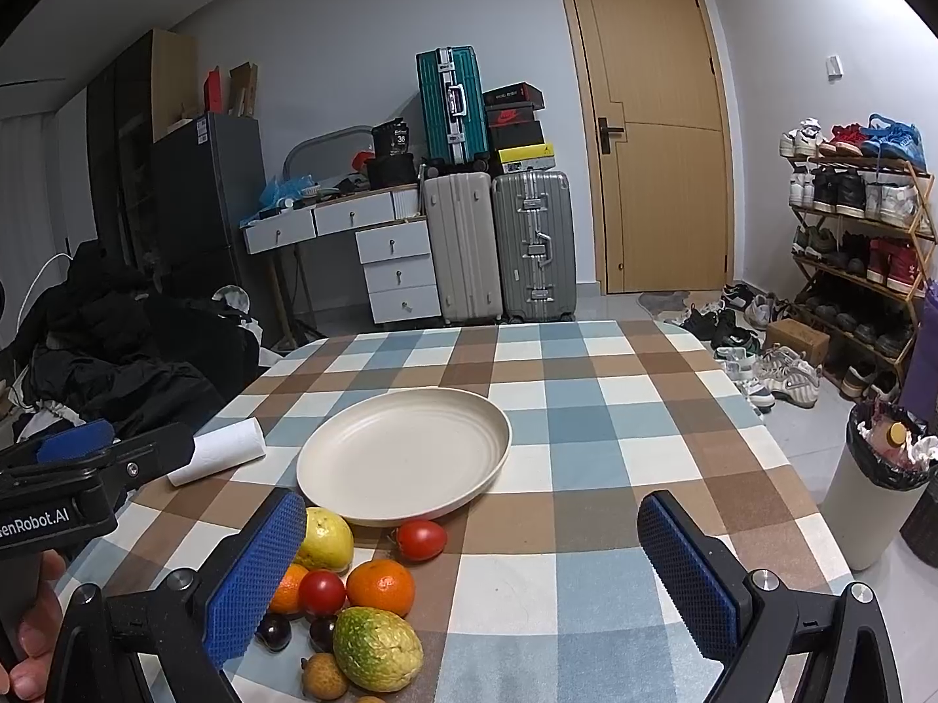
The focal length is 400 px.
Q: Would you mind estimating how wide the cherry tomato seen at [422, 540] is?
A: Approximately 3.4 centimetres.
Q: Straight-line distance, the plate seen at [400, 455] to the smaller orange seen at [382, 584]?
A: Around 16.9 centimetres.
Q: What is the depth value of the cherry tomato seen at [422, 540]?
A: Approximately 25.2 centimetres.
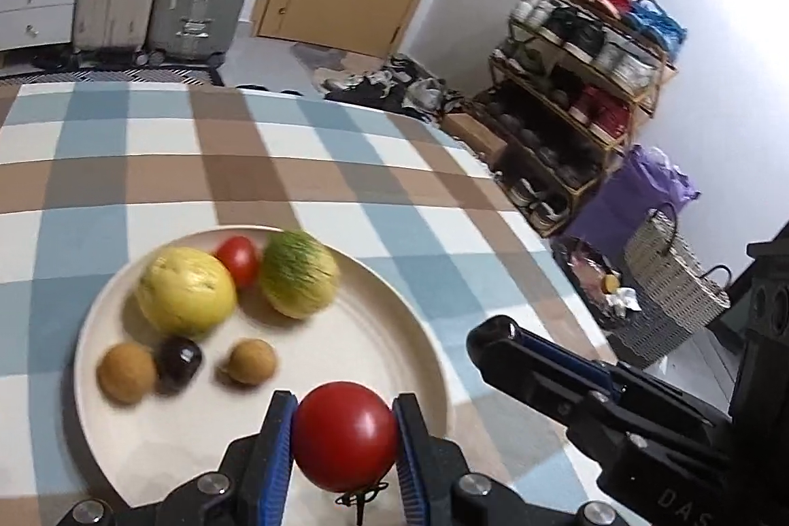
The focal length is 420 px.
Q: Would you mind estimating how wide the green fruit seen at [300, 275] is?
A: Approximately 5.1 centimetres.
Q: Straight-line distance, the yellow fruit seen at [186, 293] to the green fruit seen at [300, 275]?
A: Around 6.9 centimetres.
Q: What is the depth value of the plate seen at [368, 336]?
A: Approximately 28.3 centimetres.
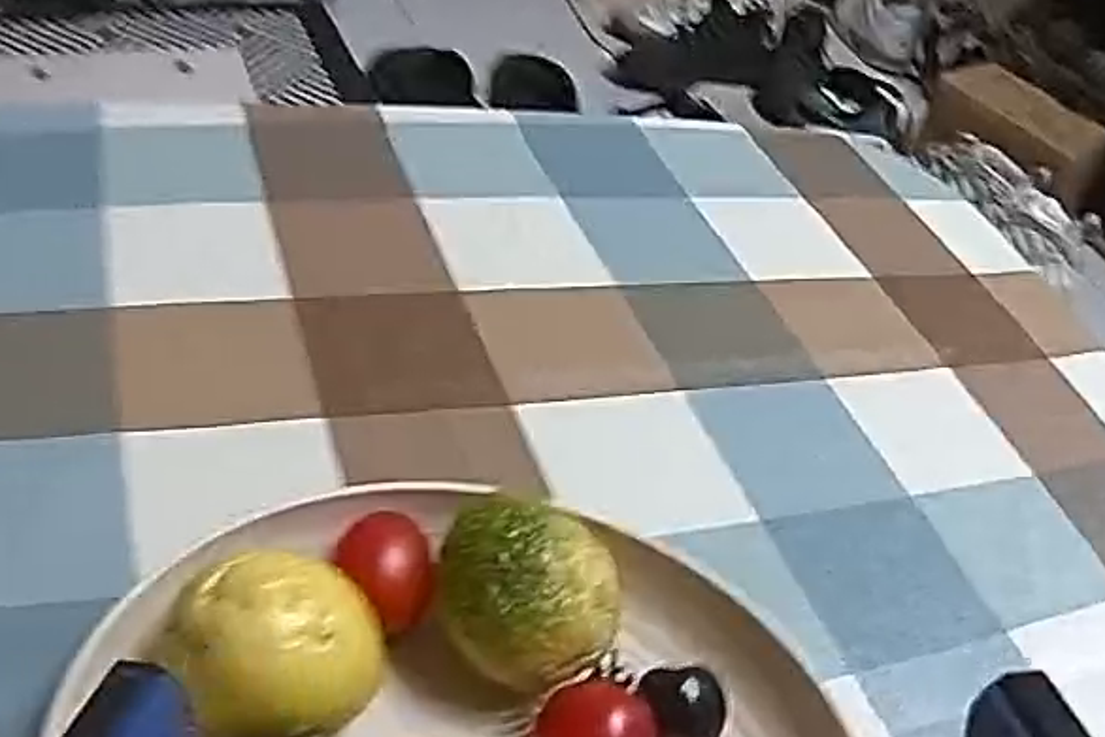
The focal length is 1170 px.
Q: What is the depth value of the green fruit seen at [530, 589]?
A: Approximately 29.5 centimetres.
